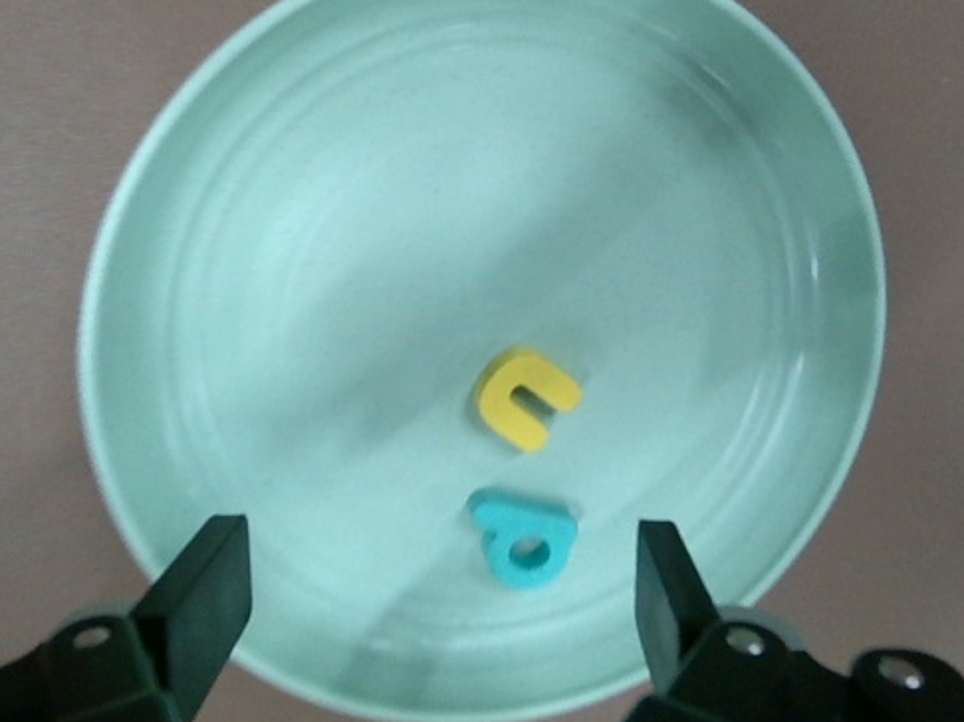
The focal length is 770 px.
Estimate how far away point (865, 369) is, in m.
0.21
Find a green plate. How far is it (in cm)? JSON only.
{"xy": [298, 205], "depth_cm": 18.8}
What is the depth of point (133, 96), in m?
0.18
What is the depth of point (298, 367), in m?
0.20
